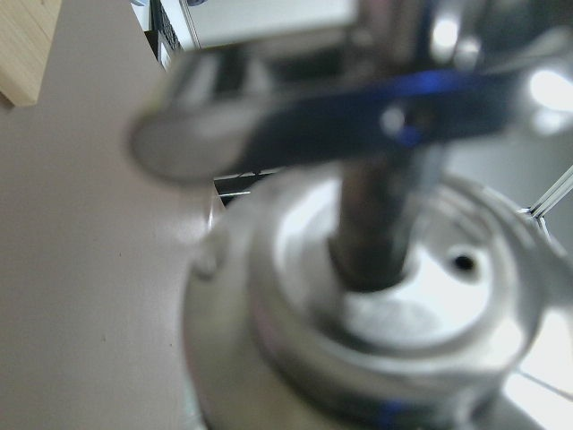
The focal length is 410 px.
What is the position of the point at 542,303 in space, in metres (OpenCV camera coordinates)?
(0.095, 0.034, 0.155)

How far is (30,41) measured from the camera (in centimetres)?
31.1

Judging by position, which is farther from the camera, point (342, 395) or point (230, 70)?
point (342, 395)

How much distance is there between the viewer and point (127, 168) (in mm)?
508

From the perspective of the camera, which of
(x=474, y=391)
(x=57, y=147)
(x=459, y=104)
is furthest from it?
(x=57, y=147)

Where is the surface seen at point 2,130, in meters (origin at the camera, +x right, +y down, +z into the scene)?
(-0.204, -0.060, 0.295)

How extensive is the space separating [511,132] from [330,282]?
0.082 meters

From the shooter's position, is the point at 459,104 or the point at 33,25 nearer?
the point at 459,104

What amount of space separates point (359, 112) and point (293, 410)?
0.099 metres

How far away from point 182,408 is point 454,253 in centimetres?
58.0

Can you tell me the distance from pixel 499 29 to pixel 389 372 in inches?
4.19

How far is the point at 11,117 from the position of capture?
30.6 centimetres

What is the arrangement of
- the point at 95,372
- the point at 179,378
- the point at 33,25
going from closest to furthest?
the point at 33,25, the point at 95,372, the point at 179,378

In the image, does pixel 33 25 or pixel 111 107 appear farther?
pixel 111 107

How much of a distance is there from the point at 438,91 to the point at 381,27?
0.071 ft

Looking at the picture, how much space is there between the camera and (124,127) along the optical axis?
510 millimetres

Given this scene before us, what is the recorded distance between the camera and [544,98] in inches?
4.05

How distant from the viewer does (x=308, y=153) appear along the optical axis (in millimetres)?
105

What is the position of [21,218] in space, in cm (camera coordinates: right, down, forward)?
(-19.8, 0.3, 30.7)

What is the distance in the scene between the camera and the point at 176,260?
665 millimetres

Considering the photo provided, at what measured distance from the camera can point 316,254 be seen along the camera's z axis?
0.166m

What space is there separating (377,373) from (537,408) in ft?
0.176

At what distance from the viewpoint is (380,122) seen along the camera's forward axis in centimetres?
10.4
